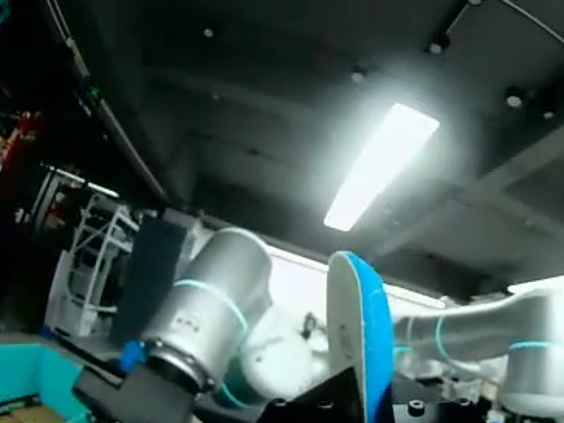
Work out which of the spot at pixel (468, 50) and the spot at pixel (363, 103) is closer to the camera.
spot at pixel (468, 50)

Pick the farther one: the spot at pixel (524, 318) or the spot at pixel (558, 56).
spot at pixel (558, 56)

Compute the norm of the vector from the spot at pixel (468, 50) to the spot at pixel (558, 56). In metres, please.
0.53

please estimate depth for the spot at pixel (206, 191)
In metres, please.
4.36

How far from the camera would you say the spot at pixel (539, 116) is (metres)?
1.48

